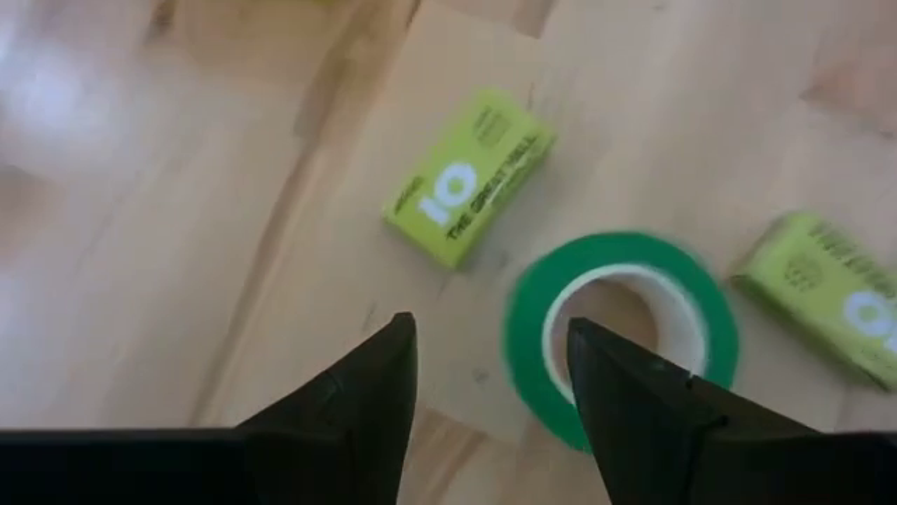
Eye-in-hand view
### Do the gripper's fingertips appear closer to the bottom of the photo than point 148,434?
no

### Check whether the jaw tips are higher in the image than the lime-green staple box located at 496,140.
no

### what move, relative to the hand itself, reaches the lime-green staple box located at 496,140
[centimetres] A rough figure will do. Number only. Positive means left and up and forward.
[0, 4, 5]

